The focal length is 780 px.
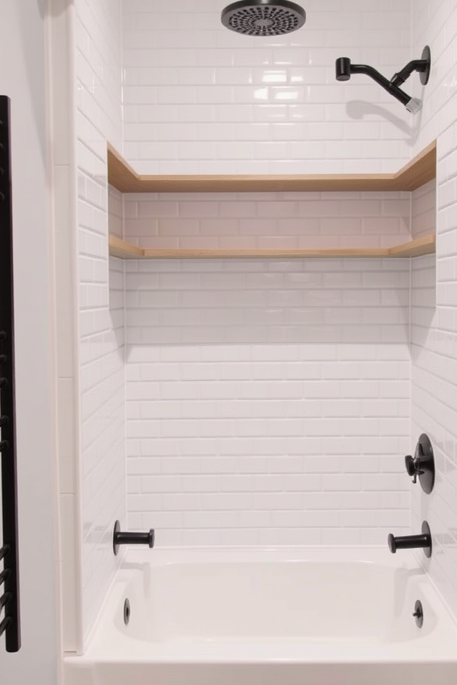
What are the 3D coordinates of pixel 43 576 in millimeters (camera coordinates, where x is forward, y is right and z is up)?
(1944, -458, -582)

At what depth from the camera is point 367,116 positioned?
3080 mm

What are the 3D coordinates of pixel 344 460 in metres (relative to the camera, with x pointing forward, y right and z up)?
(3.13, 0.47, -0.48)

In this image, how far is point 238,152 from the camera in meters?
3.12

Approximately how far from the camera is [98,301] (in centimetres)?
240

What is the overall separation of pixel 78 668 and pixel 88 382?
2.62 ft

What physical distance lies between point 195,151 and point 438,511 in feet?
5.41

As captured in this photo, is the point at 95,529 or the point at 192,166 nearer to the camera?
the point at 95,529

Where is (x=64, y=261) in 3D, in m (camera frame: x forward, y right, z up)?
(2.10, -0.43, 0.21)

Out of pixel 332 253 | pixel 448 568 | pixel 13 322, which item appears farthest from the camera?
pixel 332 253

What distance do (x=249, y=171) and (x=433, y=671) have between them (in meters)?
1.95

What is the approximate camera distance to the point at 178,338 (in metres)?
3.17

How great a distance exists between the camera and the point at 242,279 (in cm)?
317

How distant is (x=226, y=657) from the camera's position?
2140 millimetres

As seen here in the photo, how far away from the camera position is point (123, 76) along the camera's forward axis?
122 inches

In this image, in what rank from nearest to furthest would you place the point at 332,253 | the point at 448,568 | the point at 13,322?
the point at 13,322
the point at 448,568
the point at 332,253

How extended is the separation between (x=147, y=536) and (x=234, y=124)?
1.61 metres

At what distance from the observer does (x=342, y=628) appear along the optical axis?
2.93 m

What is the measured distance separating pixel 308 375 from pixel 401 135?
1.01m

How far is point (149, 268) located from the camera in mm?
3170

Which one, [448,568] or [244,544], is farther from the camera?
[244,544]

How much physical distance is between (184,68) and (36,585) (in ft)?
6.81

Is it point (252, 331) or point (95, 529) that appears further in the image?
point (252, 331)
